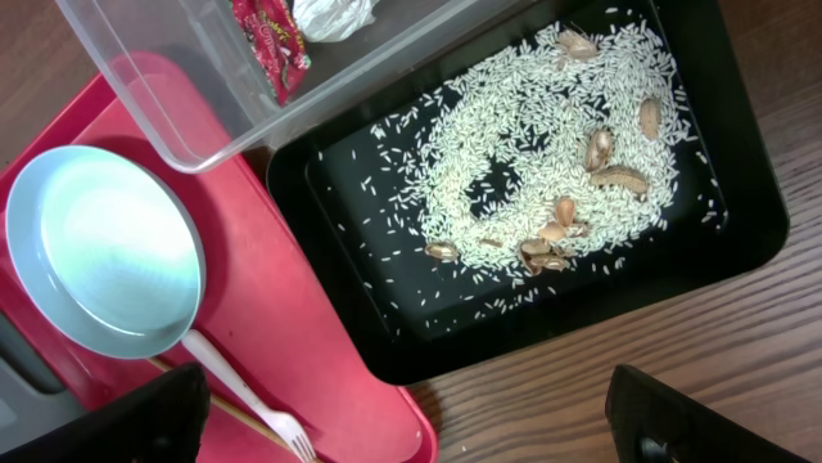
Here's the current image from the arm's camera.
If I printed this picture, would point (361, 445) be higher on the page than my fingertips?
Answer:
Nope.
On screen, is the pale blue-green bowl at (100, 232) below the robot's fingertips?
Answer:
Nope.
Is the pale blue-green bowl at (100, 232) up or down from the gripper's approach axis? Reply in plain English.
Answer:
In the tool frame, pointing straight at the pale blue-green bowl at (100, 232) requires the gripper to move down.
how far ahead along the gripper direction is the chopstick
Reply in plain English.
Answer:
Roughly 204 millimeters.
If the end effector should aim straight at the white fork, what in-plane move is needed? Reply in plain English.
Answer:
Needs 114 millimeters left and 237 millimeters down to point at the white fork.
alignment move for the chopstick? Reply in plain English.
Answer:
Move the gripper 172 millimeters left and 224 millimeters down.
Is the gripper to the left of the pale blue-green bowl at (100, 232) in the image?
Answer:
nope
